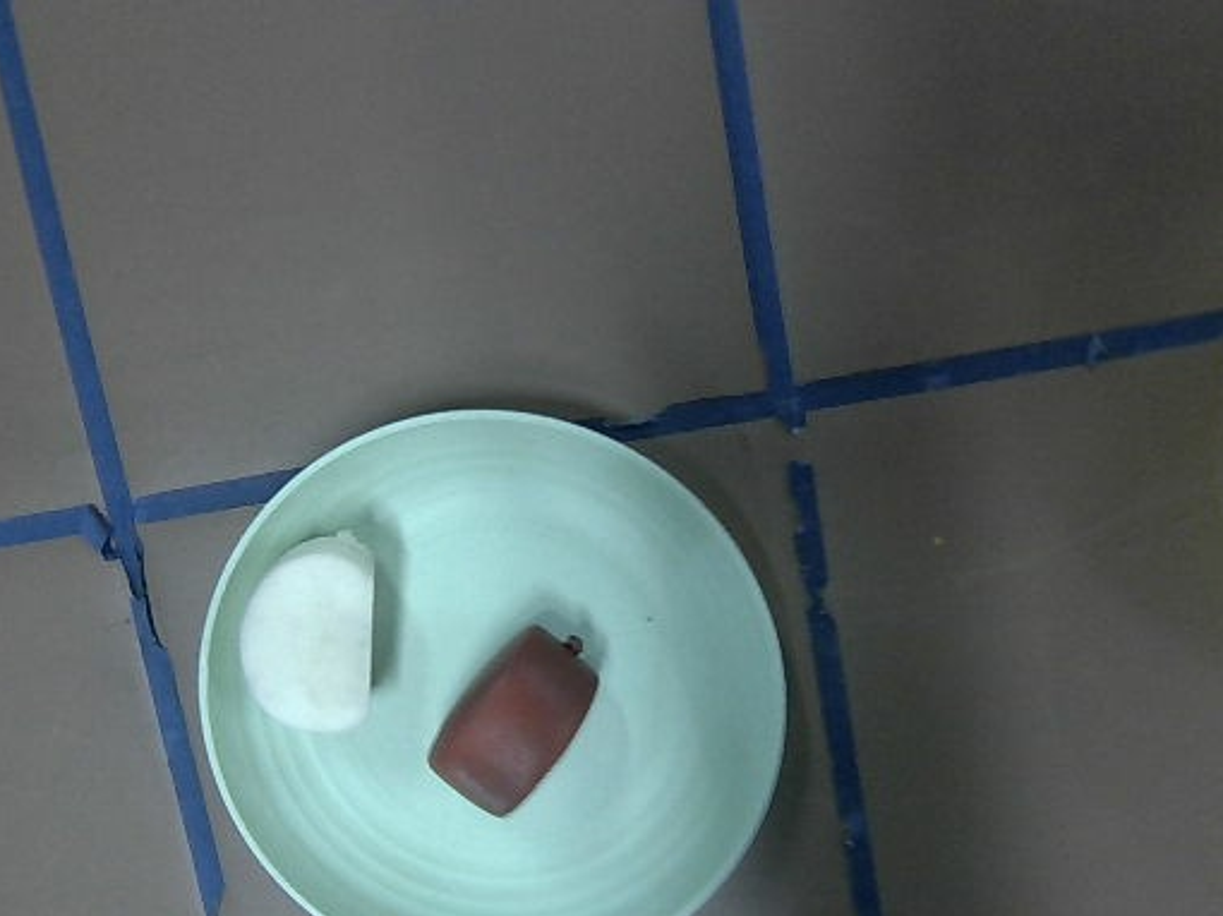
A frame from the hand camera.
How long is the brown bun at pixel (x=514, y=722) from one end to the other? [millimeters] Approximately 61 mm.
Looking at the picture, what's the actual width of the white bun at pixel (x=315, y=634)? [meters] Approximately 0.043 m.
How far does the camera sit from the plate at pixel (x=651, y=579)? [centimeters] Approximately 36.8 cm.
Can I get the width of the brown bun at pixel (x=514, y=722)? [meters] Approximately 0.035 m.
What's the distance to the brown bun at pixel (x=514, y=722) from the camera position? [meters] Approximately 0.354 m.
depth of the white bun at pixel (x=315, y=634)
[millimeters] Approximately 362 mm.
